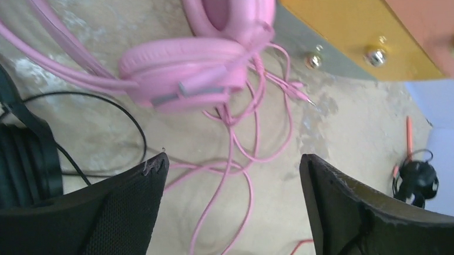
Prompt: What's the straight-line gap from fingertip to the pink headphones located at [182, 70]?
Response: 2.9 inches

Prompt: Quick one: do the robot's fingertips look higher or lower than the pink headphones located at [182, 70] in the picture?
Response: lower

